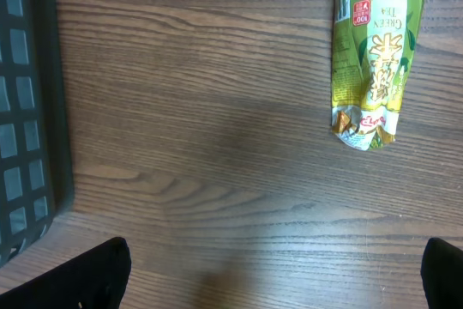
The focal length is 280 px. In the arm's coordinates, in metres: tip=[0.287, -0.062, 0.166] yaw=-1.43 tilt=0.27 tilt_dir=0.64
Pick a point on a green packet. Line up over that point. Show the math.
Green packet: pixel (377, 24)
Spot straight below the gripper: (294, 151)
Error right in the picture ≈ 0.056 m
Error up in the picture ≈ 0.100 m
Picture right, in the arm's axes = (cos(yaw), sin(yaw)) = (cos(-1.43), sin(-1.43)) = (0.140, -0.990)
Picture up, in the arm's axes = (-sin(yaw), cos(yaw)) = (0.990, 0.140)
Move = error right * picture right + error up * picture up = 0.056 * (0.140, -0.990) + 0.100 * (0.990, 0.140) = (0.107, -0.041) m
Goal = tip + move = (0.287, -0.062) + (0.107, -0.041) = (0.394, -0.103) m
Length of the move = sqrt(0.107^2 + (-0.041)^2) = 0.115 m
Lined up to begin with (within 0.02 m)? 0.115 >= 0.02, so no
